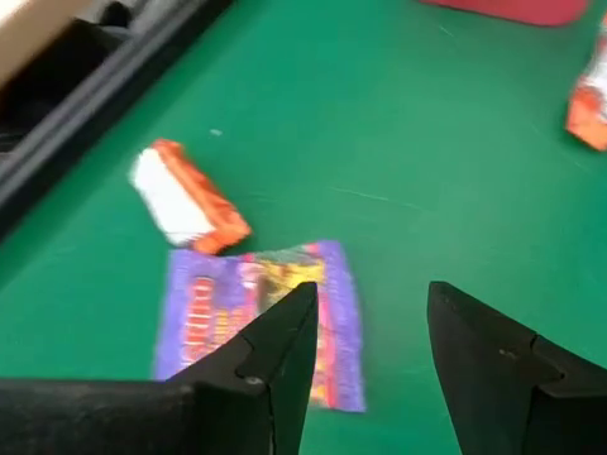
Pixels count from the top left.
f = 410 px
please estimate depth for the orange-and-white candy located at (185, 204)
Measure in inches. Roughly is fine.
~8 inches
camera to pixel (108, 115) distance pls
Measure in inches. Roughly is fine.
~10 inches
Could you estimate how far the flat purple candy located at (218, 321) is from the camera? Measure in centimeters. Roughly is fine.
~19 centimeters
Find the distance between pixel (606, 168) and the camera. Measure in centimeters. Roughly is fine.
~19 centimeters
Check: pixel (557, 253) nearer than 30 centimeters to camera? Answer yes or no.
yes
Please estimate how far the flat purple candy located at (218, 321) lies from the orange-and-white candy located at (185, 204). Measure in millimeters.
~58 millimeters
